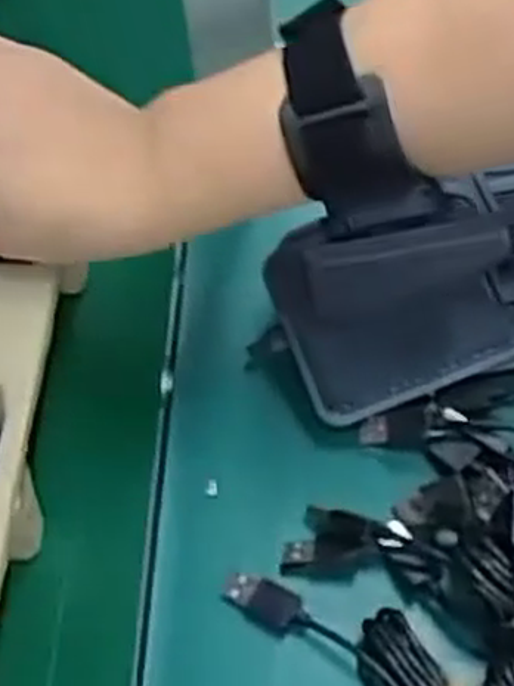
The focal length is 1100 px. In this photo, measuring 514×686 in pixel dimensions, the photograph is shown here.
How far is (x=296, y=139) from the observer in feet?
1.119

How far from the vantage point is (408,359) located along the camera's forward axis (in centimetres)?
48.1

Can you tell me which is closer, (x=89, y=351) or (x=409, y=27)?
(x=409, y=27)

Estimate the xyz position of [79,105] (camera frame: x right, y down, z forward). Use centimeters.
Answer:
(-6.2, -8.3, 37.5)

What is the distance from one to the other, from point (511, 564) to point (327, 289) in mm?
144

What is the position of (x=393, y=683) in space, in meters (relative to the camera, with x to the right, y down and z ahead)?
(0.050, 0.123, 0.414)

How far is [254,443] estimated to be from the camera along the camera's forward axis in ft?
1.567

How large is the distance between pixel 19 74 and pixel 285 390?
0.590ft

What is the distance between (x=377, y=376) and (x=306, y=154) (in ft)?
0.538

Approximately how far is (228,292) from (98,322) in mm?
60

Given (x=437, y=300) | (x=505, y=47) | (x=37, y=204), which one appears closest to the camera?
(x=505, y=47)

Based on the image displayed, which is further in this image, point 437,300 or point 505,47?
point 437,300

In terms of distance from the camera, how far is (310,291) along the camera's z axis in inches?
18.99

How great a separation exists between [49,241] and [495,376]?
0.205 metres

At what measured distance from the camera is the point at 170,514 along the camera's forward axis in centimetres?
48.7

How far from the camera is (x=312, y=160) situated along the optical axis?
34.2cm

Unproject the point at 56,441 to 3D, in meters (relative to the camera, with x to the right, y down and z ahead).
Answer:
(-0.086, 0.042, 0.480)

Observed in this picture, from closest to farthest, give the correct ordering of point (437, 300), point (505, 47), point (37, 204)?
point (505, 47), point (37, 204), point (437, 300)

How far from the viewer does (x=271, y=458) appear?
1.558 feet

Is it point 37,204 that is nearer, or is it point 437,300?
point 37,204

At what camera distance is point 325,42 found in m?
0.343

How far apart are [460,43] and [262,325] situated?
20.3cm

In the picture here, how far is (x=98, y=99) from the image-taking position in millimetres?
378
